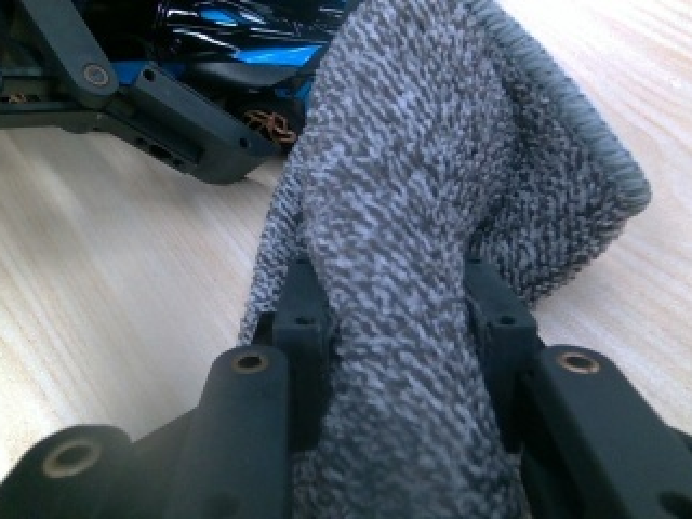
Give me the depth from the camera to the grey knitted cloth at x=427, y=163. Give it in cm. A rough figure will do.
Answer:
8
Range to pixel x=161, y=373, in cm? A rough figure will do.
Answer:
12
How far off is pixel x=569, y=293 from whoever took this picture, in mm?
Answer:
118
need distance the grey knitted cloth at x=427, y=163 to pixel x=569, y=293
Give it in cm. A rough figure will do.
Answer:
6
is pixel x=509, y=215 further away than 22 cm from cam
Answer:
No.
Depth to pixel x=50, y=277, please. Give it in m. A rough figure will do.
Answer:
0.14
